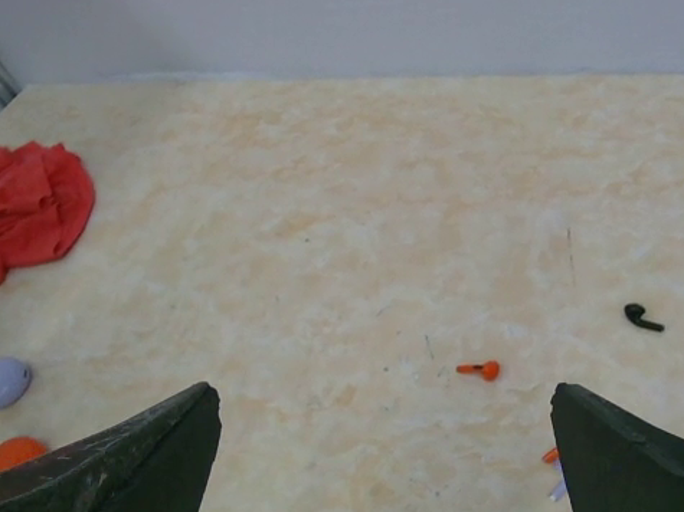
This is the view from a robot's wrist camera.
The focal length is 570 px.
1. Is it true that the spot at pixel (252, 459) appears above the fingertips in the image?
no
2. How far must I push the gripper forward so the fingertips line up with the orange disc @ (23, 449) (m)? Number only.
0.128
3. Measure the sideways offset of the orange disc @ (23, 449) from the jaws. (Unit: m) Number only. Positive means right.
-0.300
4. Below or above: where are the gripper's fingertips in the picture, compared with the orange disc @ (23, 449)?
above
